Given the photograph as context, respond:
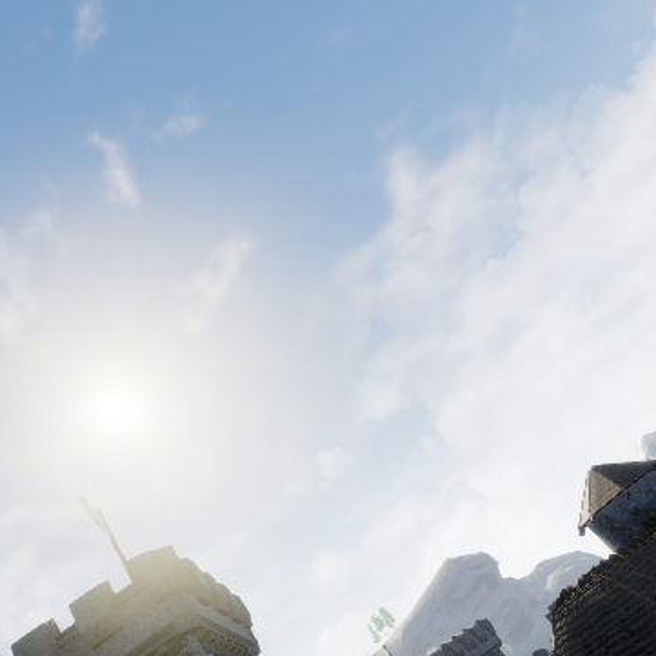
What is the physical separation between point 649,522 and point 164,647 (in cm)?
2825

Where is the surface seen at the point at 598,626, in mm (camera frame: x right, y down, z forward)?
(11151, 12634, 24180)

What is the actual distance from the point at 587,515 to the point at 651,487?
3691 millimetres

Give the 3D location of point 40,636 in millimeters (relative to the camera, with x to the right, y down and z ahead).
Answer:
(-10315, 11090, 18115)

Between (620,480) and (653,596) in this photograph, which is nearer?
(653,596)

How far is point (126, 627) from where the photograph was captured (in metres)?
18.5

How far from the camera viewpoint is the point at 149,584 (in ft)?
62.9

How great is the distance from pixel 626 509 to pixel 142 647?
28582 mm

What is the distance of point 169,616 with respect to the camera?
61.2ft

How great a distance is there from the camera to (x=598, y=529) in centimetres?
3596

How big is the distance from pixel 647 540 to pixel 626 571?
5228mm

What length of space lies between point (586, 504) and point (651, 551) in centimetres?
849

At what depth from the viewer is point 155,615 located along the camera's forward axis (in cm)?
1873

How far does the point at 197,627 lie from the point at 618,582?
57.6 feet

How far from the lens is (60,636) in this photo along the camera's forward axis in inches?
731

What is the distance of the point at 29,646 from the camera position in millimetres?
17950

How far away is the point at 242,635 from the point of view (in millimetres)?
25368

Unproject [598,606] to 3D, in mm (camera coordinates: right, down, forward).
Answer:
(11269, 11950, 24609)

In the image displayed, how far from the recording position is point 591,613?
24.7 m
